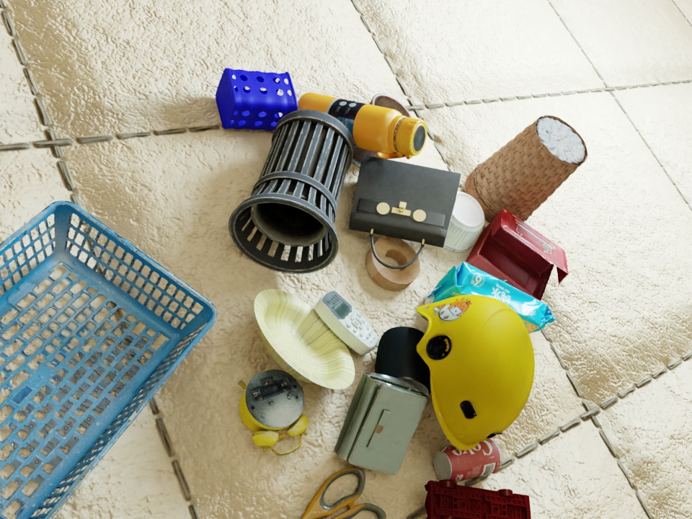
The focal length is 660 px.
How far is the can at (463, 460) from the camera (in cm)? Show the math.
Edges: (433, 467), (500, 455)
True size parallel to the image plane ≈ 10.3 cm
Apparent size = √((500 - 433)² + (467 - 455)²) = 68 px
Depth = focal length × true size / apparent size = 660 × 10.3 / 68 = 100.0 cm
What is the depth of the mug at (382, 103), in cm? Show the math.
Edges: (381, 94), (358, 163)
True size parallel to the image plane ≈ 13.6 cm
Apparent size = √((381 - 358)² + (163 - 94)²) = 73 px
Depth = focal length × true size / apparent size = 660 × 13.6 / 73 = 123.0 cm
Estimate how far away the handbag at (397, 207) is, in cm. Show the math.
Edges: (354, 191), (452, 211)
True size parallel to the image plane ≈ 17.3 cm
Apparent size = √((452 - 354)² + (211 - 191)²) = 100 px
Depth = focal length × true size / apparent size = 660 × 17.3 / 100 = 114.2 cm
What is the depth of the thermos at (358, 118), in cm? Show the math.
Edges: (299, 98), (423, 146)
True size parallel to the image plane ≈ 23.0 cm
Apparent size = √((423 - 299)² + (146 - 98)²) = 133 px
Depth = focal length × true size / apparent size = 660 × 23.0 / 133 = 114.1 cm
